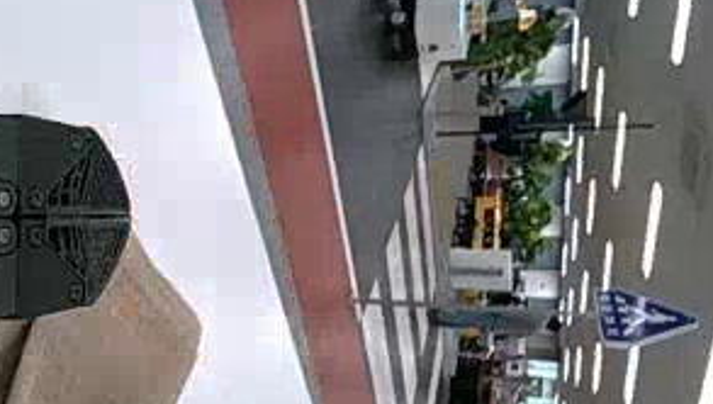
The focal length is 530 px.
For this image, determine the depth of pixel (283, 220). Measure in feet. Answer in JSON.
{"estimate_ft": 8.7}
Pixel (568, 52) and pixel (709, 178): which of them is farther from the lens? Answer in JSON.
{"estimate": "pixel (568, 52)"}
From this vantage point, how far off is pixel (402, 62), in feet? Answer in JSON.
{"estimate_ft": 18.8}
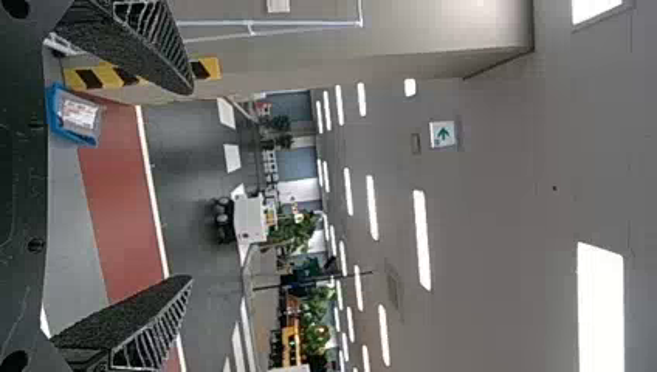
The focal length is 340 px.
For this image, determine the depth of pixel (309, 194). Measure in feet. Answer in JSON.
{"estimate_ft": 39.7}
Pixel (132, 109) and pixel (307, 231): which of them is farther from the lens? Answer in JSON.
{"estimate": "pixel (307, 231)"}
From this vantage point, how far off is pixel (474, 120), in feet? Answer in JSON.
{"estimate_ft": 9.3}
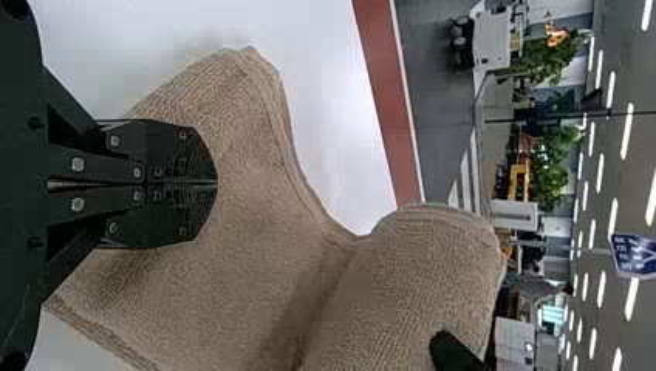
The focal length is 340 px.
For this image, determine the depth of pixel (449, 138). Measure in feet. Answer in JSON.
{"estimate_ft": 14.8}
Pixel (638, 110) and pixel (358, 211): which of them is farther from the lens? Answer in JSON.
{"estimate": "pixel (638, 110)"}
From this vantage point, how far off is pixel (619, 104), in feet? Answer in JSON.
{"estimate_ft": 25.2}
